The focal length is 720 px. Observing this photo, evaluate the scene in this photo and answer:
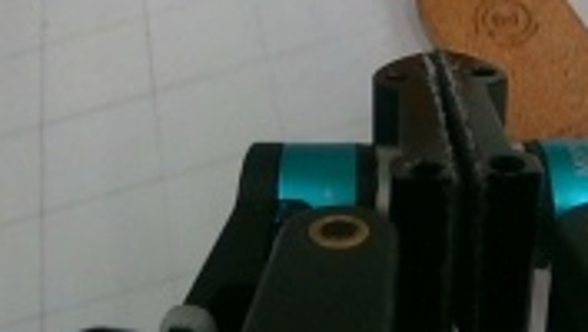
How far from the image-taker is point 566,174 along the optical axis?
0.073 m

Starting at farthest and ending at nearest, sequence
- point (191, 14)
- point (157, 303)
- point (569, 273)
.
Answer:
point (191, 14) > point (157, 303) > point (569, 273)

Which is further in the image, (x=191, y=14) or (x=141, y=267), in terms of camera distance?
(x=191, y=14)

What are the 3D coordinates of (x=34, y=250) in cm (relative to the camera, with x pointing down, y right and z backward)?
(1.5, -4.6, -13.7)

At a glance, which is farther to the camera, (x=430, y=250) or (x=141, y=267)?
(x=141, y=267)

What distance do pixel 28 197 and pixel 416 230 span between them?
3.72 inches

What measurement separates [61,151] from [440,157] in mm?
94

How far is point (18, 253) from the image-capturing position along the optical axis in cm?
13.8

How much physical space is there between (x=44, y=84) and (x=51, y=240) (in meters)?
0.035

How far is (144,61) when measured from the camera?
0.492 ft

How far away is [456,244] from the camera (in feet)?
0.238

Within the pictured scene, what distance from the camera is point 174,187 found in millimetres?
136

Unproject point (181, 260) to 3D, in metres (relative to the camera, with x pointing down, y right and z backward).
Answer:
(0.016, -0.019, -0.129)

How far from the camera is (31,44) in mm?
159

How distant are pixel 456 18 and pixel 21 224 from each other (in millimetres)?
89

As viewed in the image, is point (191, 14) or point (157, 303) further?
point (191, 14)

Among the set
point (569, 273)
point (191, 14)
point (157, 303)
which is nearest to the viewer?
point (569, 273)

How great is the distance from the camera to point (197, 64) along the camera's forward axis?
147 millimetres

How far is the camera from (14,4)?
0.545 feet

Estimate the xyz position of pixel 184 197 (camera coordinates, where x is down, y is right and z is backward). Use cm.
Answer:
(0.5, -1.9, -13.4)

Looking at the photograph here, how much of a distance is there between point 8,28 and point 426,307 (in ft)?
0.413

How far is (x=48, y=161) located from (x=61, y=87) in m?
0.017

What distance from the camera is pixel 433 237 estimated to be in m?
0.071
